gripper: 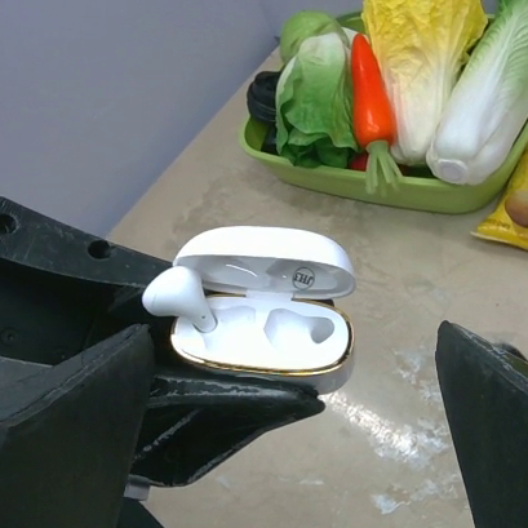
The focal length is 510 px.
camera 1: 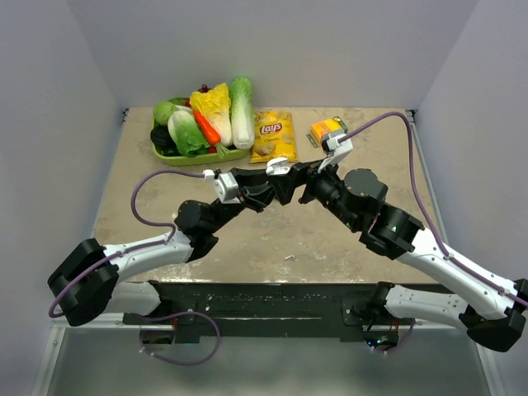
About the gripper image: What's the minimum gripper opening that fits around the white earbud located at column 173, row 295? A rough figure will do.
2 centimetres.
